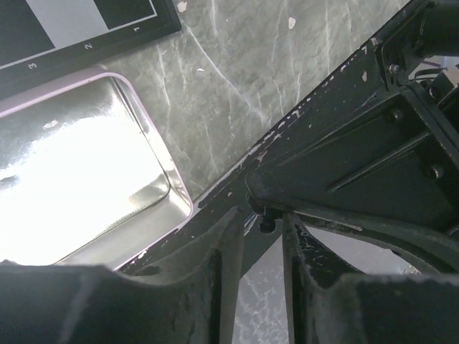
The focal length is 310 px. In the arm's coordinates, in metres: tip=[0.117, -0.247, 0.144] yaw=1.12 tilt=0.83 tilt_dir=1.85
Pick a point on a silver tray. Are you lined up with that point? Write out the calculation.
Silver tray: at (78, 190)
Spot straight below the gripper: (163, 147)
Offset right in the picture ≈ -0.063 m
Offset up in the picture ≈ -0.023 m
Picture right, in the arm's axes = (cos(yaw), sin(yaw)) = (cos(1.12), sin(1.12)) = (0.436, 0.900)
Picture up, in the arm's axes = (-sin(yaw), cos(yaw)) = (-0.900, 0.436)
Move = offset right × picture right + offset up × picture up = -0.063 × (0.436, 0.900) + (-0.023) × (-0.900, 0.436) = (-0.007, -0.067) m
Target = tip + move = (0.117, -0.247) + (-0.007, -0.067) = (0.110, -0.314) m
Length of the move = √((-0.007)² + (-0.067)²) = 0.067 m
Lined up (within 0.02 m)? 0.067 ≥ 0.02, so no
